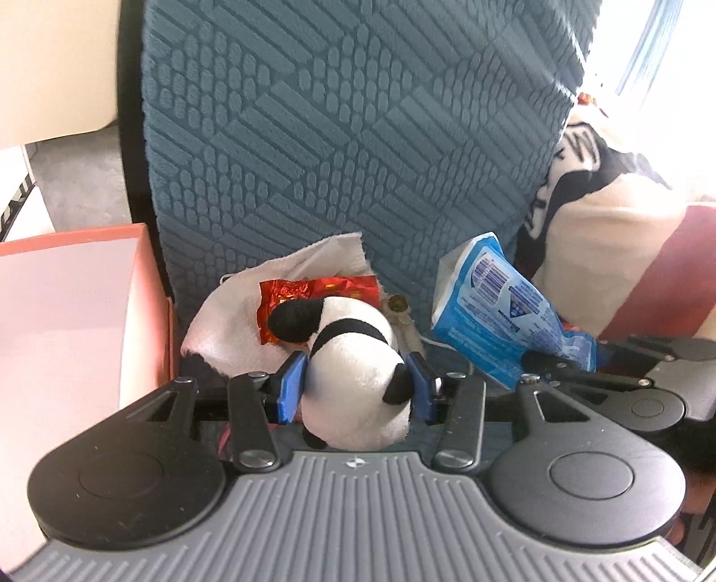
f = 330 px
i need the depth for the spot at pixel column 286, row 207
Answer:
23.5 centimeters
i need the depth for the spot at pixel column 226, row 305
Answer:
25.1 centimeters
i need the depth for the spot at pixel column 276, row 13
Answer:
14.0 centimeters
